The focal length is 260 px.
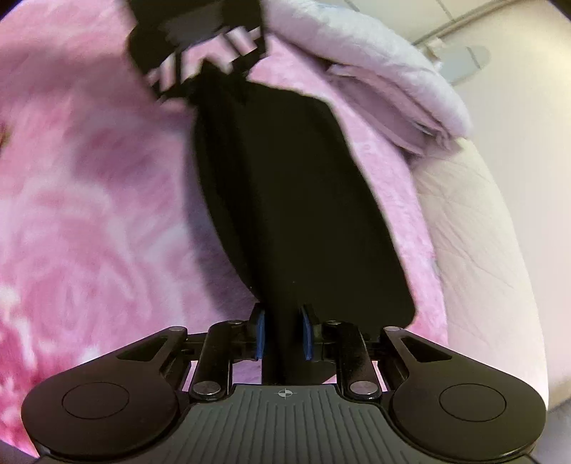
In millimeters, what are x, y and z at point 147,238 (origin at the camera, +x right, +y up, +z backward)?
(-99, 3, -185)

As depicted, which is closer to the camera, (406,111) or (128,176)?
(128,176)

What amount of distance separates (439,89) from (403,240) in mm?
464

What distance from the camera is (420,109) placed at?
60.3cm

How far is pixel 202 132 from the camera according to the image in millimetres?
234

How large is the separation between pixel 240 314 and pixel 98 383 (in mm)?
160

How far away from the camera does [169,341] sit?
3.01 inches

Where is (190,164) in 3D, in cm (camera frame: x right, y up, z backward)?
(-8.3, 7.4, -23.5)

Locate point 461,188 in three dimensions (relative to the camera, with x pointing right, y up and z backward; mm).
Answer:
(550, 162, -645)

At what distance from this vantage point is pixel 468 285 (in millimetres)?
519

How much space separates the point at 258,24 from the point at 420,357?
291 millimetres

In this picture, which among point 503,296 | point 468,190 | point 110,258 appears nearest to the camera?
point 110,258

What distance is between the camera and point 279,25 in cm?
55.0

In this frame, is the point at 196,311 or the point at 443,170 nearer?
the point at 196,311

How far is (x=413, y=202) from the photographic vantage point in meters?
0.633

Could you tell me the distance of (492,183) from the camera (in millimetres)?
587

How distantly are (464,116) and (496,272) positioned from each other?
43.0cm

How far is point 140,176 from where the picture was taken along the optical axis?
198 mm

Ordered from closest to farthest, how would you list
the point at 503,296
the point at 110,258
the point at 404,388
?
the point at 404,388, the point at 110,258, the point at 503,296

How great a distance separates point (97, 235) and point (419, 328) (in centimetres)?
44.1

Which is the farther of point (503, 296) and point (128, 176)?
point (503, 296)

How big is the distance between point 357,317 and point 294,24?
29.10 inches

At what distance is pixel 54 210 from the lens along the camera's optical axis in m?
0.142
